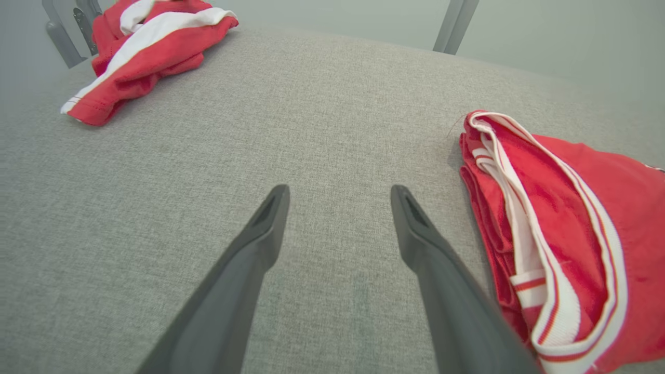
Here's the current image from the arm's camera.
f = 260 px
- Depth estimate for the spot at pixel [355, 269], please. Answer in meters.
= 0.146
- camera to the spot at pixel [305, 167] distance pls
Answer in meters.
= 0.186
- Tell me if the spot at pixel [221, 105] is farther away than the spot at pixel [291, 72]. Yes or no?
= no
